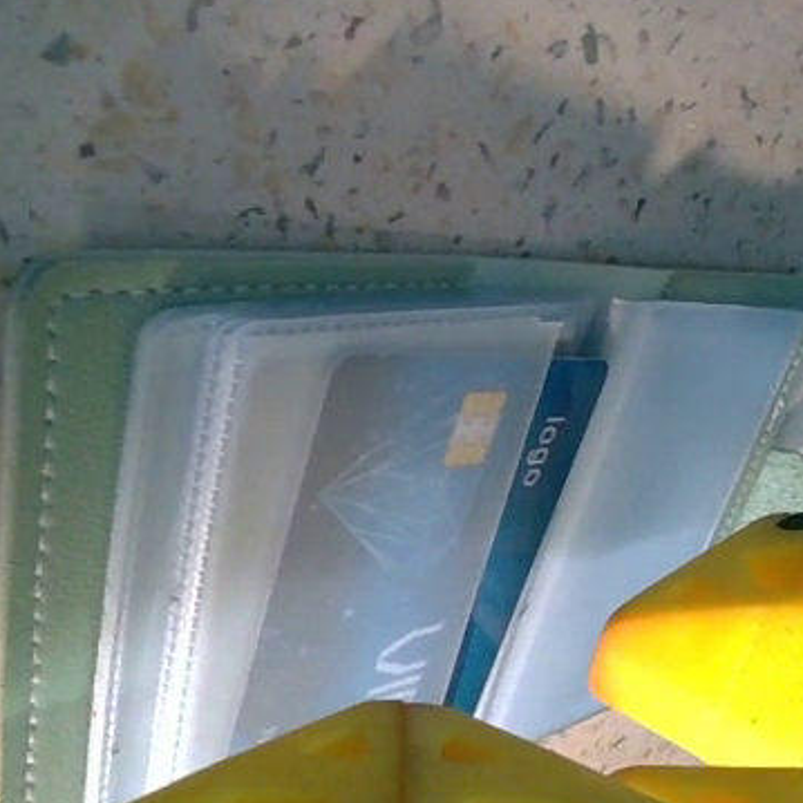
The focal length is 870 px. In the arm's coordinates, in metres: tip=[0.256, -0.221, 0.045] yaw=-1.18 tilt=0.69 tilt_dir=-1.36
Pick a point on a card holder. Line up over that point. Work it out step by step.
Card holder: at (45, 569)
Where the gripper would land: (274, 616)
Offset right in the image ≈ -0.024 m
Offset up in the image ≈ 0.018 m
Image right, in the arm's axes = (cos(yaw), sin(yaw)) = (cos(-1.18), sin(-1.18)) = (0.381, -0.925)
Image up, in the arm's axes = (-sin(yaw), cos(yaw)) = (0.925, 0.381)
Move = offset right × image right + offset up × image up = -0.024 × (0.381, -0.925) + 0.018 × (0.925, 0.381) = (0.008, 0.029) m
Target = tip + move = (0.256, -0.221) + (0.008, 0.029) = (0.264, -0.192) m
Distance to move = √(0.008² + 0.029²) = 0.030 m
Lined up already (within 0.02 m)? 0.030 ≥ 0.02, so no
